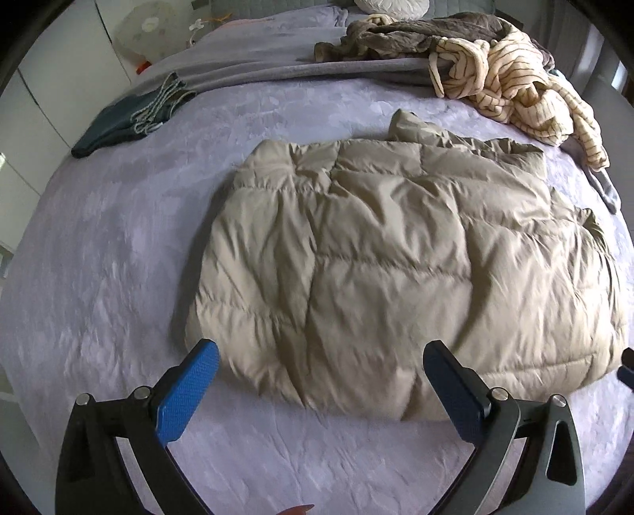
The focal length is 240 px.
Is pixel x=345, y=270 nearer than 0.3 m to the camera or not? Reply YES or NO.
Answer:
YES
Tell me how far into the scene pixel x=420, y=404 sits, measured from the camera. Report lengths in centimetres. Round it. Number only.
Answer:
15
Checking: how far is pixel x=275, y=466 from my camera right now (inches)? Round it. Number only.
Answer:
7
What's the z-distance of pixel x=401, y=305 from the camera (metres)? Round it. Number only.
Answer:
0.16
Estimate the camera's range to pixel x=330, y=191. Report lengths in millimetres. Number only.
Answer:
206
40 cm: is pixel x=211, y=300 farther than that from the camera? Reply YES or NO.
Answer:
NO
